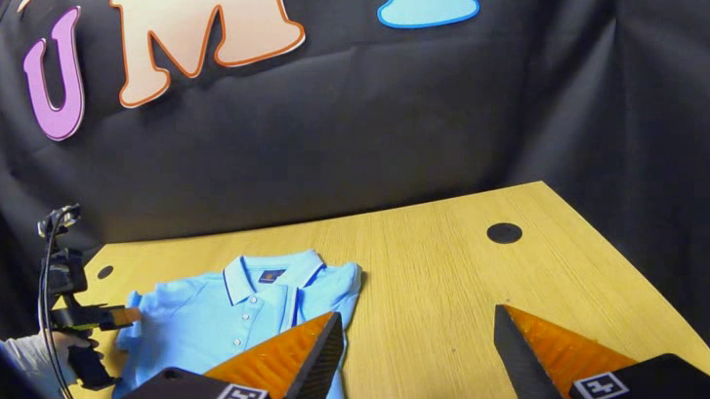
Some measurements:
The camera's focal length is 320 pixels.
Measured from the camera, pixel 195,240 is 60 centimetres away.
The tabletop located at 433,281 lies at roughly 38 centimetres from the camera.
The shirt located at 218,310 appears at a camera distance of 39 centimetres.
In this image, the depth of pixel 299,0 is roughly 40 centimetres.
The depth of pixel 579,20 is 40 centimetres.
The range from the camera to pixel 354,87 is 47 centimetres.
